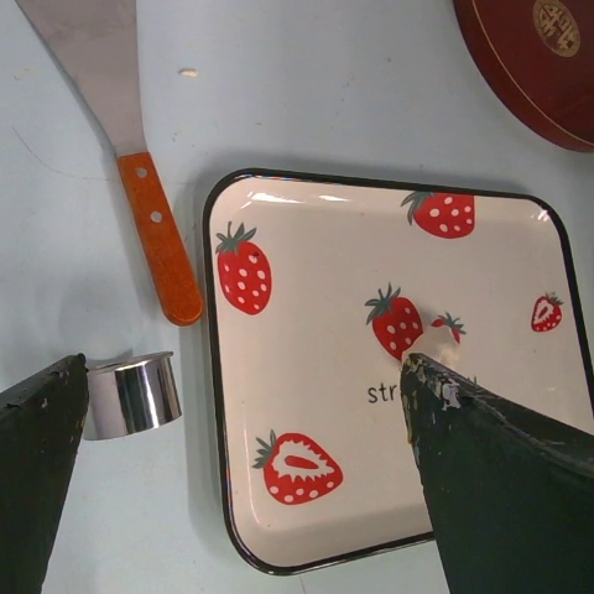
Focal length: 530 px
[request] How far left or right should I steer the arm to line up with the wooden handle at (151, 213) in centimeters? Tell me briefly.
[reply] Estimate: 6.0 cm to the left.
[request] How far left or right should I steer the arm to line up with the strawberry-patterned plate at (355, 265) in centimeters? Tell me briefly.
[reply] Estimate: 8.3 cm to the right.
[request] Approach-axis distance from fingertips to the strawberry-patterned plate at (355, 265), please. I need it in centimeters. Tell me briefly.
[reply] 19.9 cm or so.
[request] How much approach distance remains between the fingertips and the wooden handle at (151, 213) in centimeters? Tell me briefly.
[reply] 17.8 cm.
